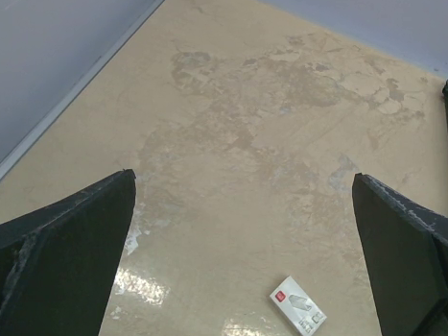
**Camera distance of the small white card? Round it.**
The camera sees the small white card at a depth of 15 inches.

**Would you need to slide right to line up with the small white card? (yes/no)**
Yes.

